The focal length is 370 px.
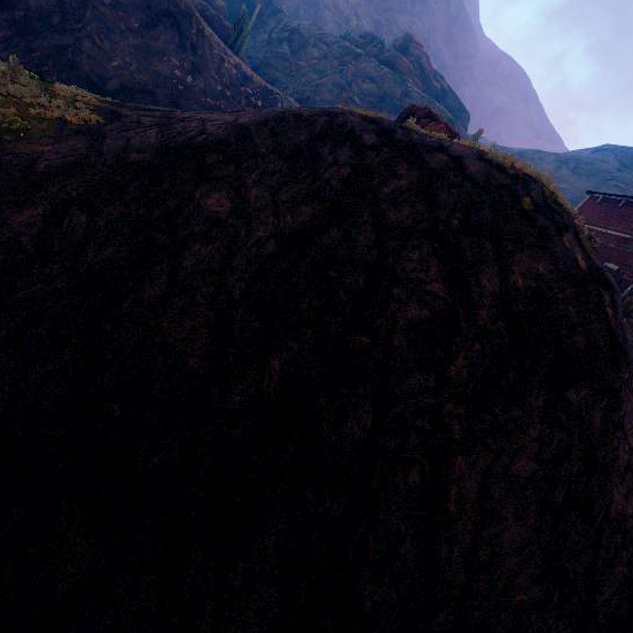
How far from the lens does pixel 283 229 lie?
760cm

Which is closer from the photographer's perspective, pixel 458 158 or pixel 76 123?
pixel 458 158

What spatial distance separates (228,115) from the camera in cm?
1206

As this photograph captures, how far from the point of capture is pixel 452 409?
596cm

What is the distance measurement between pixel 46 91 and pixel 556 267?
47.2ft

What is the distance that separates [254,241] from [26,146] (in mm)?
6031

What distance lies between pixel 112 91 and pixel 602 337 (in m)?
24.7

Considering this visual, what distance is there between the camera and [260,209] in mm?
7970

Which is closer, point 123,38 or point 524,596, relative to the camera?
point 524,596

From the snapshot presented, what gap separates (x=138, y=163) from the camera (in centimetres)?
846

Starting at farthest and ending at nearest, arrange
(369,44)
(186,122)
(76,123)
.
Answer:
1. (369,44)
2. (186,122)
3. (76,123)

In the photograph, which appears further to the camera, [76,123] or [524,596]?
[76,123]

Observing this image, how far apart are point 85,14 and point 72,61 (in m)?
3.27

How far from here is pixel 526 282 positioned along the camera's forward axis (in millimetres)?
6710

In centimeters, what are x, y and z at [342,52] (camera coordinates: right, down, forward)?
(310, -3395, 4750)

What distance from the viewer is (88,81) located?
62.2ft

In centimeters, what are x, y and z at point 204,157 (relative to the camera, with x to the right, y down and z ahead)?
(-282, -397, 903)

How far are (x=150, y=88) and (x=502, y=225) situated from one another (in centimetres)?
2301

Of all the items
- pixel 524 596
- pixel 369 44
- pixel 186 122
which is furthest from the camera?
pixel 369 44

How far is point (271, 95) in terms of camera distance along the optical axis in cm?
3416

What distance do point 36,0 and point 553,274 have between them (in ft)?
86.3

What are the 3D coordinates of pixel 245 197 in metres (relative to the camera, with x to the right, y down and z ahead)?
(-1.62, -2.67, 8.18)

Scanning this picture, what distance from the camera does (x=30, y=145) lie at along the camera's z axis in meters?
8.31
